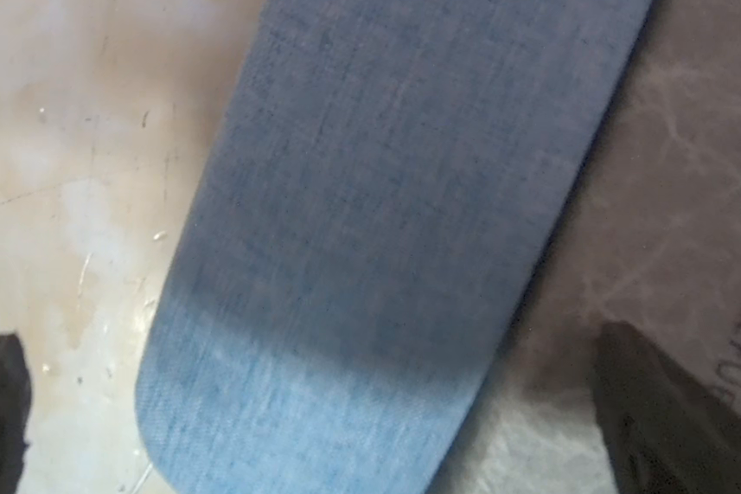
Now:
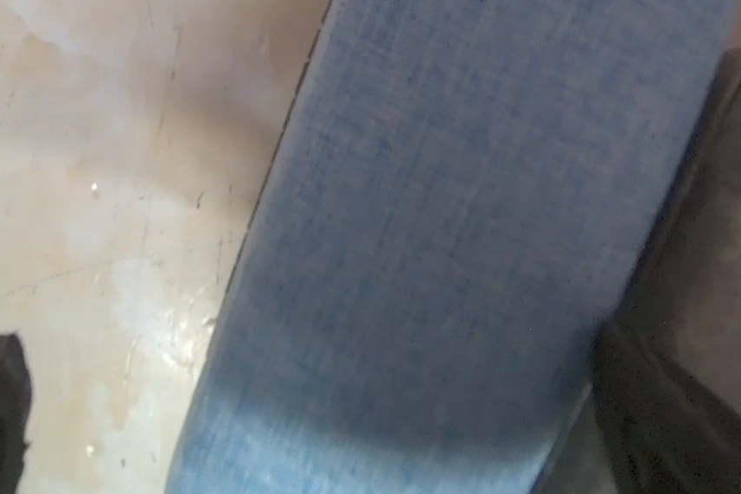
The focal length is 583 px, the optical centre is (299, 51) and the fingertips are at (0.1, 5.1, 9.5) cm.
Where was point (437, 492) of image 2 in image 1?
[374, 385]
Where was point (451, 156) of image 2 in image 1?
[385, 50]
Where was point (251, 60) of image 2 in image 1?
out of view
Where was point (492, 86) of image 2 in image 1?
out of view
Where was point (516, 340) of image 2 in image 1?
[448, 233]
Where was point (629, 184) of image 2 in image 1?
[561, 87]
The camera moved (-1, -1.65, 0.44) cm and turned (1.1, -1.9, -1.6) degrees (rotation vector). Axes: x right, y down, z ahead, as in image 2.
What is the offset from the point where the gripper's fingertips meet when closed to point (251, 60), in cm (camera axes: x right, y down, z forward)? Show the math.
In image 1: out of view, so can't triangulate
Estimated depth ~ 13.6 cm
Right of the camera = (x - centre x) * depth / focal length = (251 - 299) * 13.6 / 583 = -1.1 cm
Down from the camera = (y - centre y) * depth / focal length = (60 - 51) * 13.6 / 583 = 0.2 cm
From the fingertips = (right, down, depth) - fingertips = (-1.1, 0.2, 13.6) - (0.1, 5.1, 9.5) = (-1.2, -4.9, 4.1) cm
If I closed now, would that point be between the fingertips? no
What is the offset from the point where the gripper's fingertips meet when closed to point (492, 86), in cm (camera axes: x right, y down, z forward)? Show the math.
In image 1: out of view, so can't triangulate
Estimated depth ~ 9.3 cm
Right of the camera = (x - centre x) * depth / focal length = (492 - 299) * 9.3 / 583 = 3.1 cm
Down from the camera = (y - centre y) * depth / focal length = (86 - 51) * 9.3 / 583 = 0.6 cm
From the fingertips = (right, down, depth) - fingertips = (3.1, 0.6, 9.3) - (0.1, 5.1, 9.5) = (3.0, -4.5, -0.2) cm
If I closed now, would that point be between the fingertips? no
